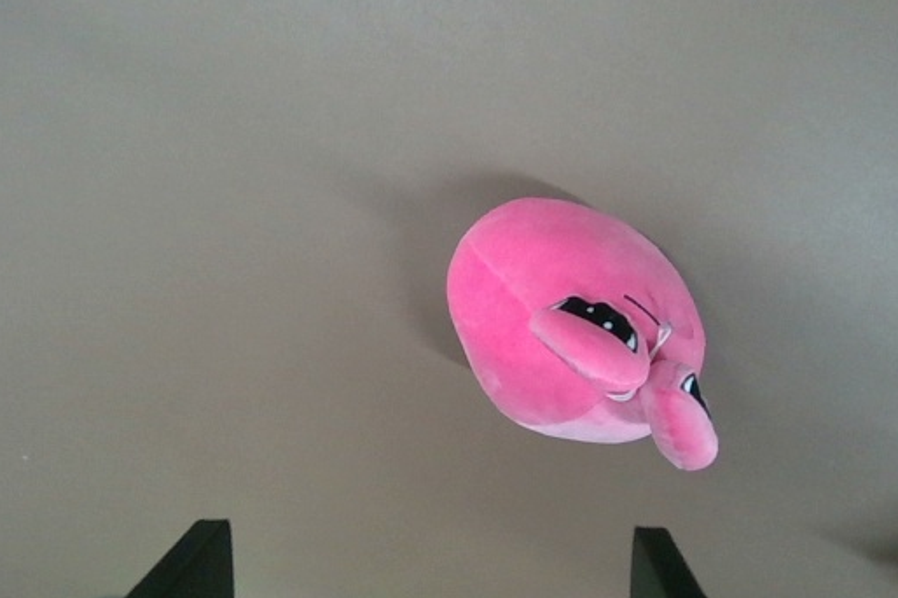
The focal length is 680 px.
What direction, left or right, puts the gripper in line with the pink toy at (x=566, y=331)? Right
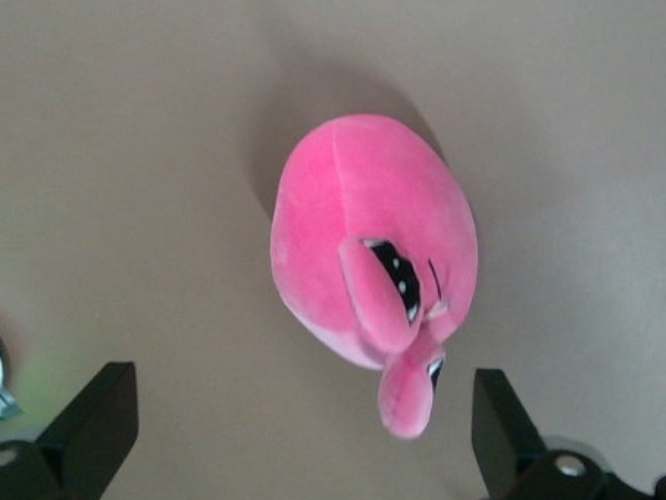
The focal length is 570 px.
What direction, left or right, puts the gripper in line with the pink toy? Right
